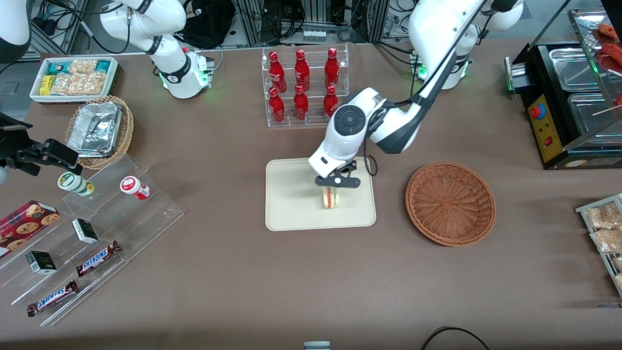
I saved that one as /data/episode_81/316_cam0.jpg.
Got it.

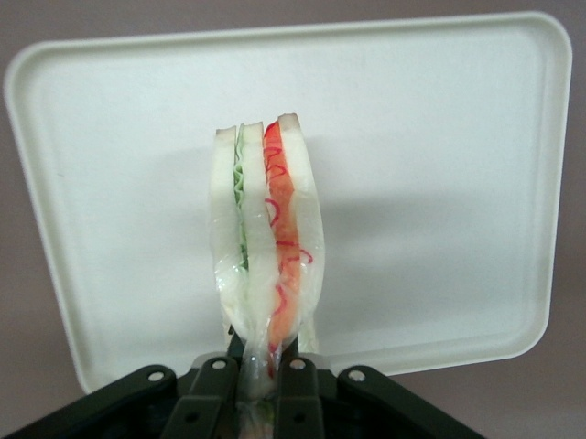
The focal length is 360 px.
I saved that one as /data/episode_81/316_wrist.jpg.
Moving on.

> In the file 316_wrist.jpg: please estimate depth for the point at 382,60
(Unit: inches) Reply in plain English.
It's roughly 9.7 in from the lens.
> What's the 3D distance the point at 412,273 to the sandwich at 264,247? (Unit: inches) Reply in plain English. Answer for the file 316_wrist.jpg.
Straight line: 7.2 in.
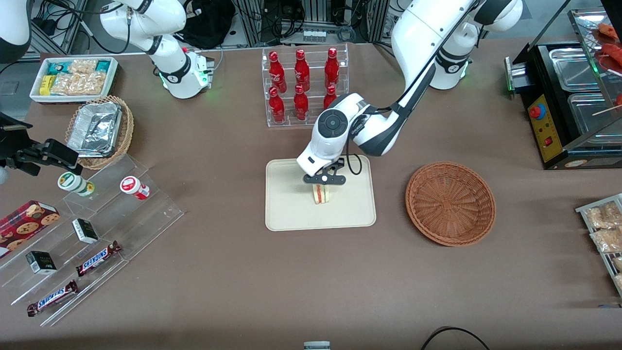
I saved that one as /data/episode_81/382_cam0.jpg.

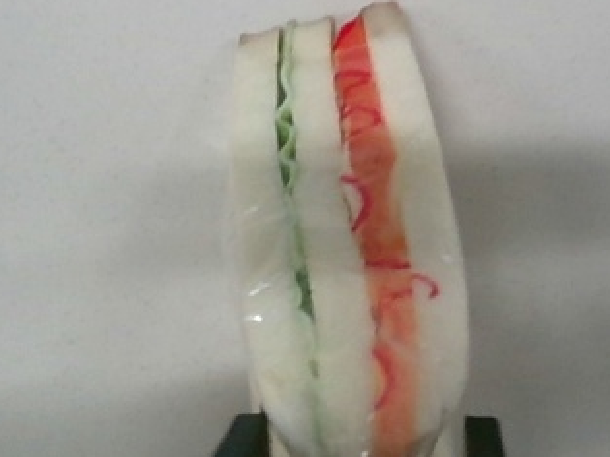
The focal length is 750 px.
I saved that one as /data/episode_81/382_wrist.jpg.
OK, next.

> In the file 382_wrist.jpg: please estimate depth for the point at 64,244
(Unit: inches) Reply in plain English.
Its depth is about 9.1 in.
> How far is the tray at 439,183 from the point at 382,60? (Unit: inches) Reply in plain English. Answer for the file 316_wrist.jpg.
3.9 in
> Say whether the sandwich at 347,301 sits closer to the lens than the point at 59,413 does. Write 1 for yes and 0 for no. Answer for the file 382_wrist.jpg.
1
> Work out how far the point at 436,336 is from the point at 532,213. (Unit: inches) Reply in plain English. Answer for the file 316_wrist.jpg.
Estimated: 5.0 in.
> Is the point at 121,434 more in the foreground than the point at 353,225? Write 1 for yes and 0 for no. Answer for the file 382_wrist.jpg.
0
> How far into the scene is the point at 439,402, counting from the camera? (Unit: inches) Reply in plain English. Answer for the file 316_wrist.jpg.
I'd say 12.5 in.
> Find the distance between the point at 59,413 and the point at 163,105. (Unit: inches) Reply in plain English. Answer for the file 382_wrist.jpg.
It comes to 4.0 in.
